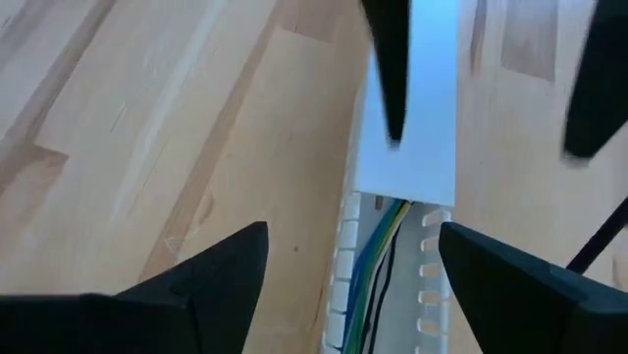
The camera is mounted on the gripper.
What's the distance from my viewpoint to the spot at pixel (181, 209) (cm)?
Around 19.4 cm
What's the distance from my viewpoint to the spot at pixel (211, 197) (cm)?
Around 19.8 cm
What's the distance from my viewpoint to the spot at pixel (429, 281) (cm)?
Around 19.3 cm
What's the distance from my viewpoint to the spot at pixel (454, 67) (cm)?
Around 18.0 cm
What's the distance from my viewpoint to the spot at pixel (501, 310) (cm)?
Around 7.1 cm
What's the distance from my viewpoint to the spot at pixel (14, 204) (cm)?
Around 18.7 cm
